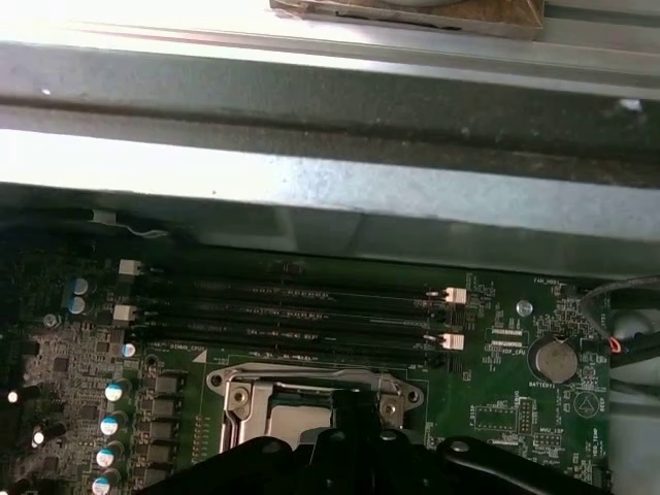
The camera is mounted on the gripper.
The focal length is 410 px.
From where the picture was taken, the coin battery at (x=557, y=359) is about 0.192 meters away.
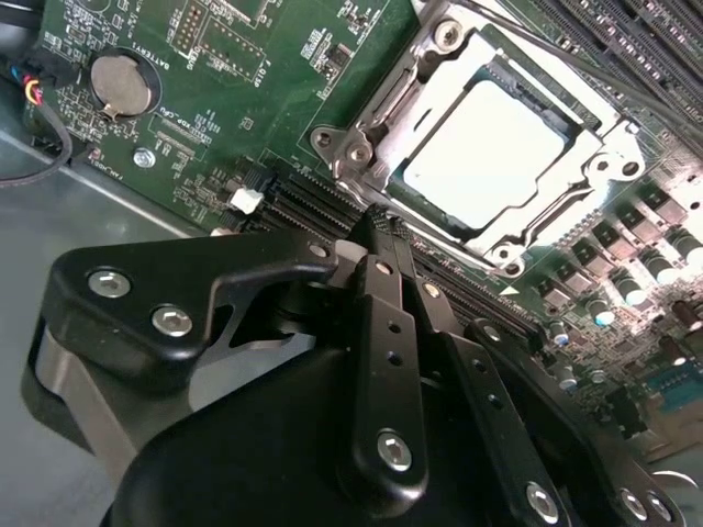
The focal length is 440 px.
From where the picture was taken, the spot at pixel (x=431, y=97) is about 0.138 meters away.
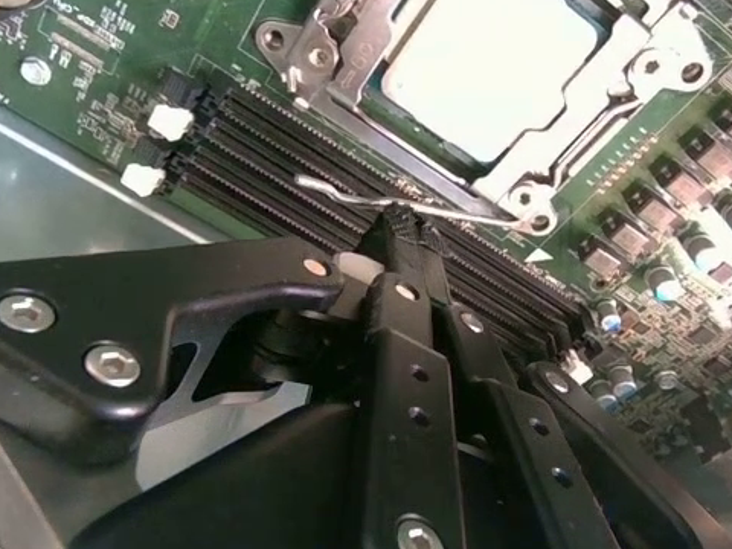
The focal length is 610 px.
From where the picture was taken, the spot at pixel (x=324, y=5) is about 0.149 meters away.
